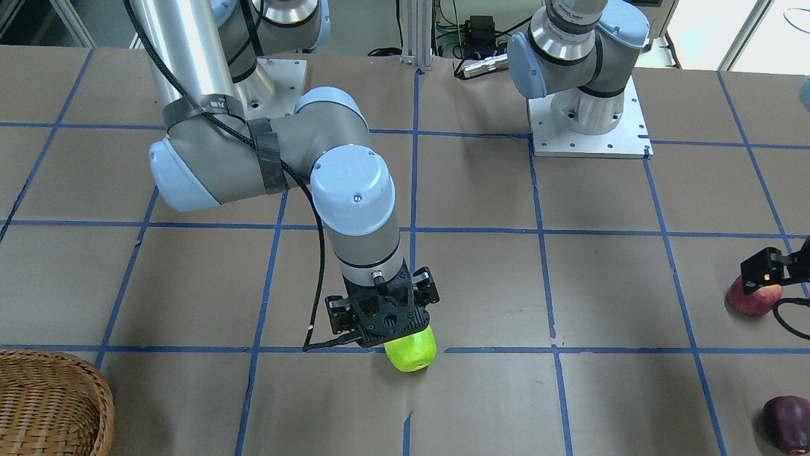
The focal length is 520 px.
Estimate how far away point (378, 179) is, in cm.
48.1
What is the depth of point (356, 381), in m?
0.826
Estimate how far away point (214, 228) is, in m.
0.949
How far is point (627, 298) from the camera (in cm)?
91.8
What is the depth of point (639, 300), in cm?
91.5
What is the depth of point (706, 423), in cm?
81.3
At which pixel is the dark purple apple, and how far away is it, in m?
(791, 423), 0.757 m
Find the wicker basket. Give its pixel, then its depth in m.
(44, 421), 0.750 m
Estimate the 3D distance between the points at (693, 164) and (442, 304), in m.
0.622
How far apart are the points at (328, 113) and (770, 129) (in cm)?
103.8
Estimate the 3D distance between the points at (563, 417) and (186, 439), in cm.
56.8
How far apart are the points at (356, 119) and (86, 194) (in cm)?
71.9
